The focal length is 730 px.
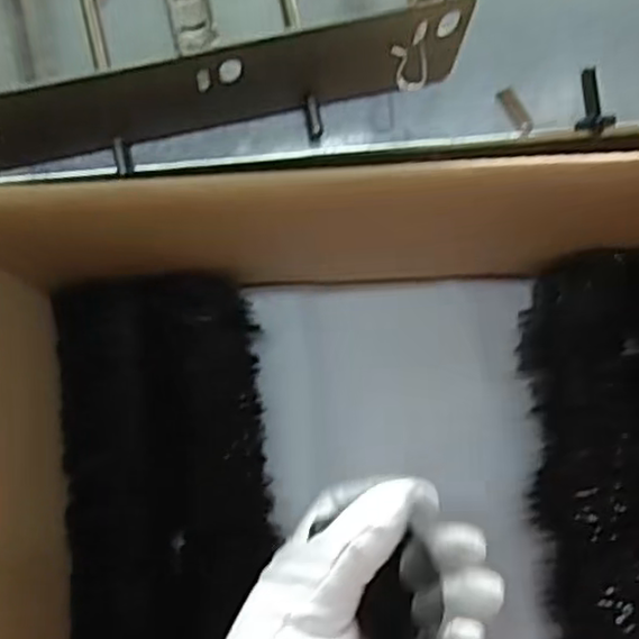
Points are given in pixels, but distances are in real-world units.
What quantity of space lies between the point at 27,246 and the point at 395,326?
22.4 cm

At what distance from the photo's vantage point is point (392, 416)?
0.45 metres

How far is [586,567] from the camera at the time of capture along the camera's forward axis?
0.41m

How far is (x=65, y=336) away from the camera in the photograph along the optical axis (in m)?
0.42

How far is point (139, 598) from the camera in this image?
38.9 centimetres

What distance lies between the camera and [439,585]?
0.937 ft

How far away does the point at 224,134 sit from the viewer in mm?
350

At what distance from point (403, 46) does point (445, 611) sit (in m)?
0.22

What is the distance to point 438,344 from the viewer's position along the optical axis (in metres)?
0.46

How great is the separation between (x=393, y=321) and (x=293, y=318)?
0.06 metres

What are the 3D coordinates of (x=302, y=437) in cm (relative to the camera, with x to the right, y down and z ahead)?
(-1.1, 7.4, 44.2)

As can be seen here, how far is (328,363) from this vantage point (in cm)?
45.7

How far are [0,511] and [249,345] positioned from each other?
0.16m

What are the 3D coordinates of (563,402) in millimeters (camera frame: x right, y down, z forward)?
(138, 50, 421)

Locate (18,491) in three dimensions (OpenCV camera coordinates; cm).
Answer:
(-14.9, 8.6, 34.8)

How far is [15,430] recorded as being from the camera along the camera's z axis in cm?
34.9

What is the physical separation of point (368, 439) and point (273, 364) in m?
0.07
